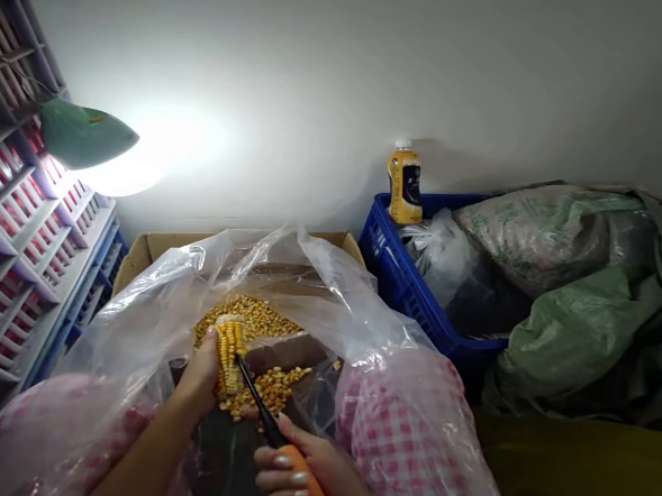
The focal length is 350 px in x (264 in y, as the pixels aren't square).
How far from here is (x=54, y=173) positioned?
436 mm

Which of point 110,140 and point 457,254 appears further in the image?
point 457,254

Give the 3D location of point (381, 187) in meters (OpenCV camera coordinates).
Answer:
(0.113, -0.181, 0.782)

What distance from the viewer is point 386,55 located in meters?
0.633

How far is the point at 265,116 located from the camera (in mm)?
658

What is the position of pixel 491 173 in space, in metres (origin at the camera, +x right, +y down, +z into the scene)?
(0.372, -0.230, 0.806)

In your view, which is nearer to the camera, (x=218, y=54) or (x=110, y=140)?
(x=110, y=140)

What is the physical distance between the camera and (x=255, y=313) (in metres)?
0.815

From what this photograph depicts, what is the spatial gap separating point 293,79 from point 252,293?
1.980ft

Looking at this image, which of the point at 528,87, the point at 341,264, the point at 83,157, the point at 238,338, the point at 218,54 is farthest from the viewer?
the point at 528,87

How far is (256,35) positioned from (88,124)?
16.18 inches

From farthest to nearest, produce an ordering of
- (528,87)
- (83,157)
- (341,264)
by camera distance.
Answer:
(528,87)
(341,264)
(83,157)

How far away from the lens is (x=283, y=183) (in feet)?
2.498

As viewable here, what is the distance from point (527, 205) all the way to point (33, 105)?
0.747 metres

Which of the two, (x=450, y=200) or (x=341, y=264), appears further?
(x=450, y=200)

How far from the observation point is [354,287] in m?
0.471

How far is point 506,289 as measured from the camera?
2.326 feet

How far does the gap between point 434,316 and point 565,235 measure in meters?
0.269

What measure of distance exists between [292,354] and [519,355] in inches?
12.71

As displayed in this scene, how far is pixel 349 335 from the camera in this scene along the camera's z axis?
431 mm

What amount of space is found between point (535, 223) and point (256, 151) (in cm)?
54.8

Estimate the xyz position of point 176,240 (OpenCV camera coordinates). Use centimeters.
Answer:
(-33.3, -2.3, 75.7)

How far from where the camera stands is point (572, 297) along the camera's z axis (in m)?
0.498
